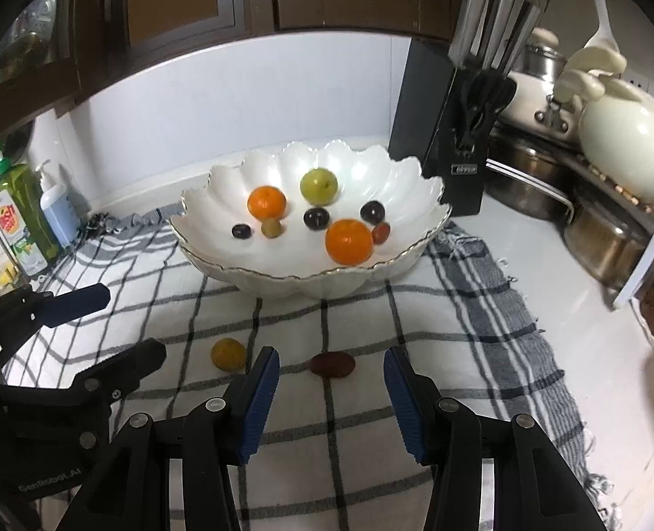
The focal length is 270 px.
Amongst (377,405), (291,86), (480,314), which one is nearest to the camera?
(377,405)

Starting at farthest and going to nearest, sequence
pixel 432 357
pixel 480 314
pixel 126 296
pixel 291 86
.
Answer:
pixel 291 86
pixel 126 296
pixel 480 314
pixel 432 357

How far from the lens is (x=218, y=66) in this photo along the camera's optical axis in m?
0.306

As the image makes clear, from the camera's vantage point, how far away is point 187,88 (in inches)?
12.38

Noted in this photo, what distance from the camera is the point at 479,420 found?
68mm

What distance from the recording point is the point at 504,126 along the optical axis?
1.009 ft

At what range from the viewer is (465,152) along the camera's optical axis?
0.943 feet

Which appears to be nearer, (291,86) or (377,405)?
(377,405)

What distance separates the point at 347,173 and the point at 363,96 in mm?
157

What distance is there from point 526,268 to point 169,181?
540mm

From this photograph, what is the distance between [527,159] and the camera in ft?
0.975

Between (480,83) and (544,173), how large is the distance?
0.636ft

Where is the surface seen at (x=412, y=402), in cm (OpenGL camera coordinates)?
(2.8, -4.4, -7.7)

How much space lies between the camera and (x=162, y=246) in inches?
12.92

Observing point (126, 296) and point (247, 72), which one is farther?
point (247, 72)

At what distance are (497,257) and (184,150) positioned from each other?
48.3 centimetres

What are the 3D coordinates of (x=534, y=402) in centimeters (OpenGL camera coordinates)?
(16.1, -10.4, -14.6)

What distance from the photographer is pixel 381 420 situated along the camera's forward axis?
160 millimetres

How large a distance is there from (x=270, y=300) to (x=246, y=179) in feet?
0.640

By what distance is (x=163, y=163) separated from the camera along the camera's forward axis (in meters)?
0.383

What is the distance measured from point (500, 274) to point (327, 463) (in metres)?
0.245

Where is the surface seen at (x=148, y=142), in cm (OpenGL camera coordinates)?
(-29.7, 20.8, -35.0)

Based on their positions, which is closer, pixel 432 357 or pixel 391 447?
pixel 391 447
